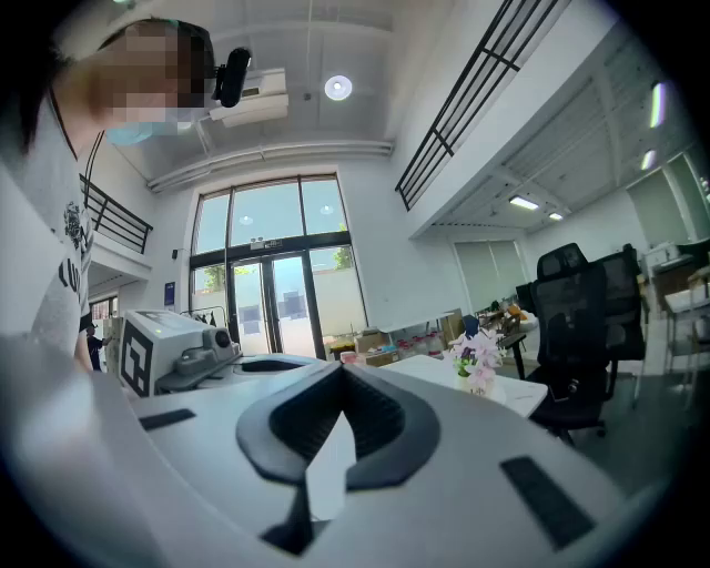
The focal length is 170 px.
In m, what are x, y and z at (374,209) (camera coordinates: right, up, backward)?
(0.542, 1.519, -3.218)

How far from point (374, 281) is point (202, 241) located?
3.63 m

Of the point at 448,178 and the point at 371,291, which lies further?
the point at 371,291

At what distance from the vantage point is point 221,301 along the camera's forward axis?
8.884 ft

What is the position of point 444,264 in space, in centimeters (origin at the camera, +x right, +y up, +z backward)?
(203.5, 40.6, -323.9)

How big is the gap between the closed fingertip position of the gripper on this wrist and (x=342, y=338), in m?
2.95

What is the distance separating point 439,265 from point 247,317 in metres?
3.88

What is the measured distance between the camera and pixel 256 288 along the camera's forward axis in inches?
113.26

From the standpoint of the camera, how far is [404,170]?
3.03 metres

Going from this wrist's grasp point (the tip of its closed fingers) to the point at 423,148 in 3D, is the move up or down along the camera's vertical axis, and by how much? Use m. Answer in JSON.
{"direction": "up", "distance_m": 2.360}

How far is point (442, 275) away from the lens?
10.441 ft

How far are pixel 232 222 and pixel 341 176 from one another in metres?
2.49

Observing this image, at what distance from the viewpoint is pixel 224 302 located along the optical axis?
271.5 centimetres

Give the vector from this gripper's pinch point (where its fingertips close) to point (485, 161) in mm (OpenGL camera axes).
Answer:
(1530, 1410, -1188)

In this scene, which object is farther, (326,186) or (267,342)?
(326,186)

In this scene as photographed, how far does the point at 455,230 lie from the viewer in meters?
3.46

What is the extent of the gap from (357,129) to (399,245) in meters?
2.90

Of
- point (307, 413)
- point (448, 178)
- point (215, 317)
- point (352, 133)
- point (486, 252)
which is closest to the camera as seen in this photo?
point (307, 413)

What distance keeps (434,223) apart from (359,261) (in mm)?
1919

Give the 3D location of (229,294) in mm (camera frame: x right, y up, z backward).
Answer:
(-2192, -198, -2730)

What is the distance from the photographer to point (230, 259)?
9.317ft

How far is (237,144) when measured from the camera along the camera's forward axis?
2.57m

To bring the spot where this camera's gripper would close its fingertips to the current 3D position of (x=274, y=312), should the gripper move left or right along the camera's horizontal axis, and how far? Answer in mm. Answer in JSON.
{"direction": "left", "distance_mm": 1306}

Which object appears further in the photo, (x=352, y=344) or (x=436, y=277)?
(x=436, y=277)

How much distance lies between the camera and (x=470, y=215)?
2973 mm

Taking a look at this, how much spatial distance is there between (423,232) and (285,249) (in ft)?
9.23

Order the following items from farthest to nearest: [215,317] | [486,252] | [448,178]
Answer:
[486,252]
[215,317]
[448,178]
